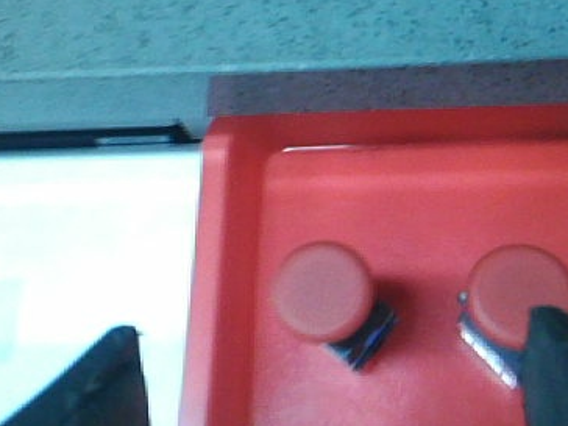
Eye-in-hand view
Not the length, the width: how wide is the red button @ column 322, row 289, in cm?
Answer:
Somewhere near 3.6 cm.
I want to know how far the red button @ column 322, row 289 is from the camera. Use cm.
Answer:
I'd say 27.7 cm.
